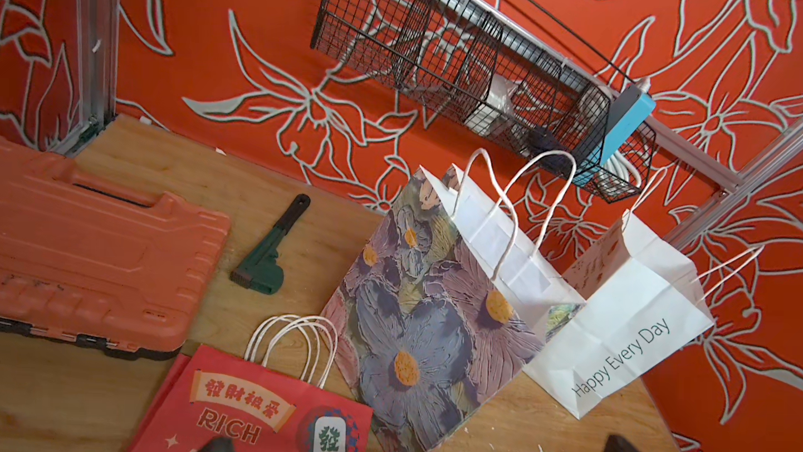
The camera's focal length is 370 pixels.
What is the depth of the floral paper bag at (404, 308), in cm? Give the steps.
Physical size ≈ 20.4 cm
Opposite edges: (364, 247), (473, 411)
Apparent size = √((473 - 364)² + (411 - 247)²) = 197 px
Depth = focal length × physical size / apparent size = 370 × 20.4 / 197 = 38.3 cm
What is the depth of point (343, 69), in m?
0.61
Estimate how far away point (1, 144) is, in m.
0.40
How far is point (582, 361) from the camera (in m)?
0.62
